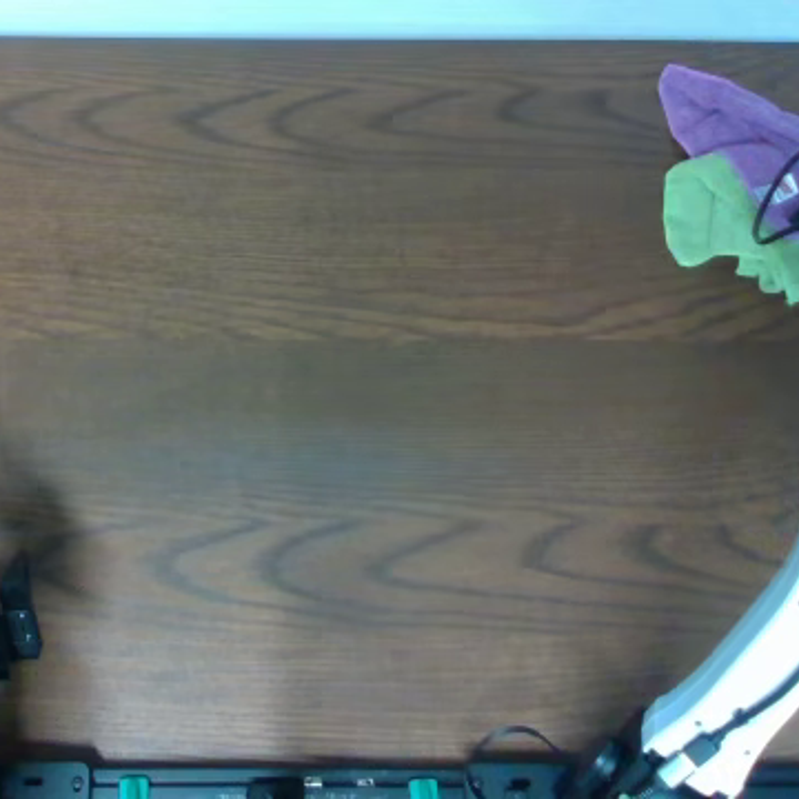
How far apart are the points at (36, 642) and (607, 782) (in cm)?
41.9
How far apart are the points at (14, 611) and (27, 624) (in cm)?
1.4
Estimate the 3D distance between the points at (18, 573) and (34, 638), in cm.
4.9
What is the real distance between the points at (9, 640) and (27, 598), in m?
0.040
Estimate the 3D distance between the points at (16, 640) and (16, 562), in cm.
6.0
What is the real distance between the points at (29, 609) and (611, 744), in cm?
42.5
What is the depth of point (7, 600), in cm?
74.0
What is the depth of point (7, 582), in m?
0.738
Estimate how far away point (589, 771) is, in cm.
70.7
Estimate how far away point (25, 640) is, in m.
0.752
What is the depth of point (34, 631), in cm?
74.8
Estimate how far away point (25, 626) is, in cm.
74.5
